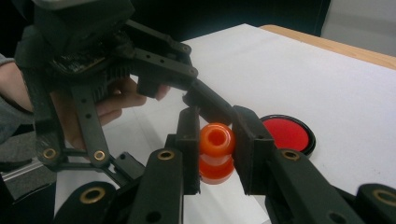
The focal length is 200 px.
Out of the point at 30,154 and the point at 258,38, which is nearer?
the point at 258,38

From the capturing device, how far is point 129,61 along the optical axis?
13.7 cm

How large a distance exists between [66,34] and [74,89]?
37 mm

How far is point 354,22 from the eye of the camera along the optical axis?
1.331 m

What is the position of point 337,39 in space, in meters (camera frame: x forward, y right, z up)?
(1.464, 1.018, 0.525)

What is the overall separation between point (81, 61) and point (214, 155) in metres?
0.093

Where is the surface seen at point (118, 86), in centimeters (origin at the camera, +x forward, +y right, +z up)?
(18.2, -7.1, 2.3)

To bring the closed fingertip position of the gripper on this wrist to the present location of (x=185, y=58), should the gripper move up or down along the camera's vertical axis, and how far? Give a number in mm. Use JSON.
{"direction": "up", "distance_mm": 49}

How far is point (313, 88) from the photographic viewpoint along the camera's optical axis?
0.309 metres

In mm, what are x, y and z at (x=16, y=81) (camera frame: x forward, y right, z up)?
(154, -138, 23)

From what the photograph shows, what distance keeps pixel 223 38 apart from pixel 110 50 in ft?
1.387

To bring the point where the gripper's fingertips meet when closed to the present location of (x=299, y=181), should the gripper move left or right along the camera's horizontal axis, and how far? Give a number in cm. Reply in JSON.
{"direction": "right", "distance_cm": 1.9}

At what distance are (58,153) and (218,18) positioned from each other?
2.534 feet

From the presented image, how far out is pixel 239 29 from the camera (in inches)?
21.68

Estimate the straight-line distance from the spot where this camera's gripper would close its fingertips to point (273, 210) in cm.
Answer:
5.5

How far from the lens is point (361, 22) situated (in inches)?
51.14

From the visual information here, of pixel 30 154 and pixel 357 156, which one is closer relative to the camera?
pixel 357 156

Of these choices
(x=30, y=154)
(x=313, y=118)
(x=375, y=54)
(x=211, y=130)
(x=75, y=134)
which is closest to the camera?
(x=211, y=130)

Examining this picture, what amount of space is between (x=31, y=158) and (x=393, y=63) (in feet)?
5.288

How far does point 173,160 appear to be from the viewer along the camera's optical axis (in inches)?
2.56

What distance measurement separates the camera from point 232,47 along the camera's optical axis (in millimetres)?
465

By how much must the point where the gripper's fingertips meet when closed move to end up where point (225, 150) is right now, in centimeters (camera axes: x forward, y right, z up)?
(-2.1, 0.4, -1.1)

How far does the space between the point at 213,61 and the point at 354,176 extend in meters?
0.300

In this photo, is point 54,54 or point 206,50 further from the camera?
point 206,50

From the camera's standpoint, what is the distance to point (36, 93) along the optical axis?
0.358 feet

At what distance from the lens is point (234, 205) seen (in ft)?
0.601

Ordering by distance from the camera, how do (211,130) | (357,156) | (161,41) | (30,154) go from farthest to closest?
(30,154) → (357,156) → (161,41) → (211,130)
